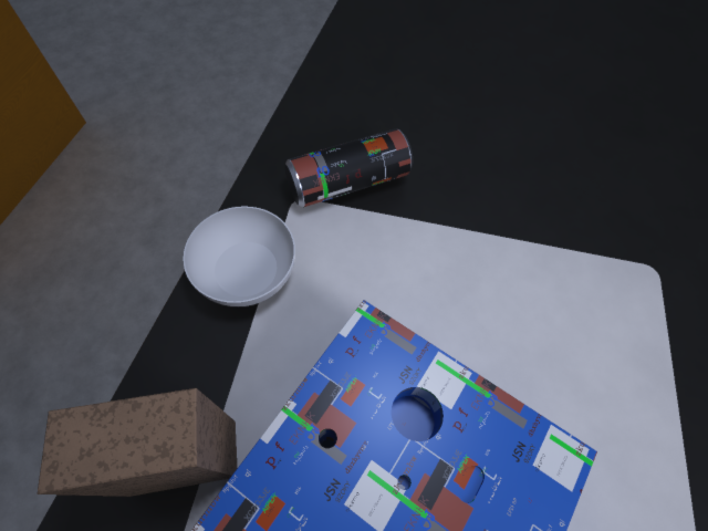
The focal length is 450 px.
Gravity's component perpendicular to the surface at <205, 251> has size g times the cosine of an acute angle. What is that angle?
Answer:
50°
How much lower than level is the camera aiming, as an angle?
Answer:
62°
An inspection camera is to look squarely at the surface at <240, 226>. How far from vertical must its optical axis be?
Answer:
53°
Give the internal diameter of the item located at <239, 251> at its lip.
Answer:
4 inches
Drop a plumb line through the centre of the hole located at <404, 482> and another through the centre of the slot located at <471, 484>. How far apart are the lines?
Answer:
2 inches
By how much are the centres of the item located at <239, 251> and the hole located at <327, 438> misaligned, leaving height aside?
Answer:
8 inches
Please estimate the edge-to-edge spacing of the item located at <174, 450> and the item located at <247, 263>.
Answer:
4 inches
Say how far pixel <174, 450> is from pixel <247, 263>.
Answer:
9 inches
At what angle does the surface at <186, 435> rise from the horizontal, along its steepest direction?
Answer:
0°
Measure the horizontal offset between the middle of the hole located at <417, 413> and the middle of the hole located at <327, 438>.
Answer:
3 inches
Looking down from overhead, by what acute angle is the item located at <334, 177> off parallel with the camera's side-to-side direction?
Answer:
23°
